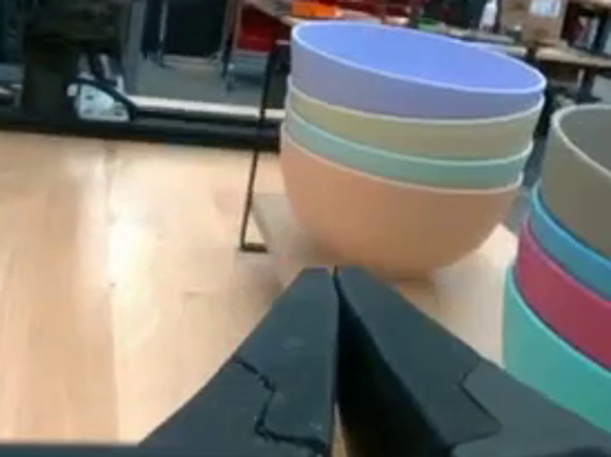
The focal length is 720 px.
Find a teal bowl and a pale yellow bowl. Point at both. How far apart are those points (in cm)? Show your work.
Teal bowl: pixel (449, 174), depth ≈ 37.1 cm
Pale yellow bowl: pixel (493, 137), depth ≈ 37.1 cm
Difference across the image ≈ 3.0 cm
Depth difference = 37.1 - 37.1 = 0.0 cm
Distance = √(difference across the image² + depth difference²) = √(3.0² + 0.0²) = 3.0 cm
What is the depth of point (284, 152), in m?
0.43
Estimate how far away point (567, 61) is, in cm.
339.6
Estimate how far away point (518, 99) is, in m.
0.37
